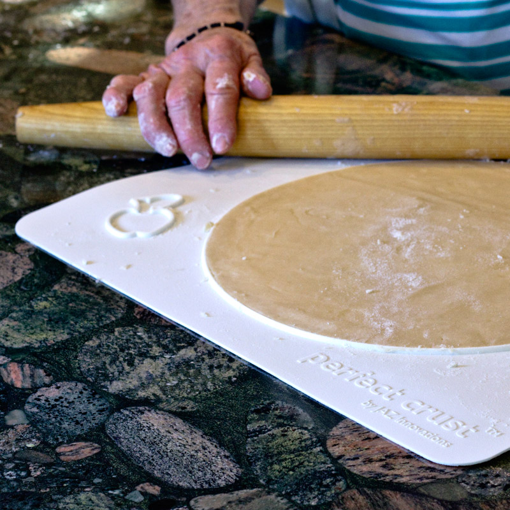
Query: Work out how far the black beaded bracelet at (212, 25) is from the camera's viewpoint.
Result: 78.3cm.
